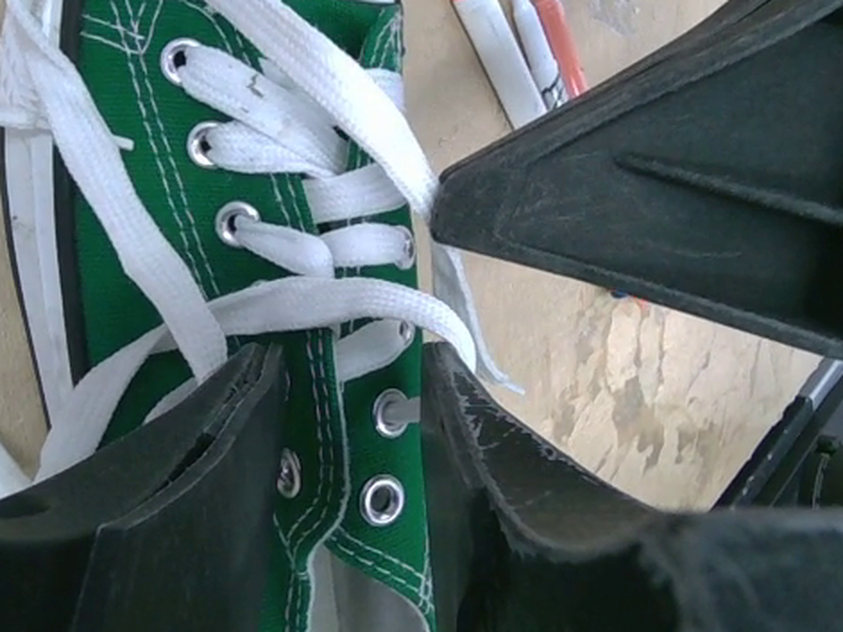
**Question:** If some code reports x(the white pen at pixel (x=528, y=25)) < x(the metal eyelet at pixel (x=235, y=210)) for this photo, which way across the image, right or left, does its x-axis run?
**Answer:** left

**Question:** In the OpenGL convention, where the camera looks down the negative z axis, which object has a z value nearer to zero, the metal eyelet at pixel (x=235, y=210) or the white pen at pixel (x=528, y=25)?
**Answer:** the metal eyelet

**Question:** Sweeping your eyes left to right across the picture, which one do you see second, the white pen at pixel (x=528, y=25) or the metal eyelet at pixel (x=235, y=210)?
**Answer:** the white pen

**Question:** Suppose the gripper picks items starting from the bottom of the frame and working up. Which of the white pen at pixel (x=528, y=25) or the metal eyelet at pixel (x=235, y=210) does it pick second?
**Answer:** the white pen

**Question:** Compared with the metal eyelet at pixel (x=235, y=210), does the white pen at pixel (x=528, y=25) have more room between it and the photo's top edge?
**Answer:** no

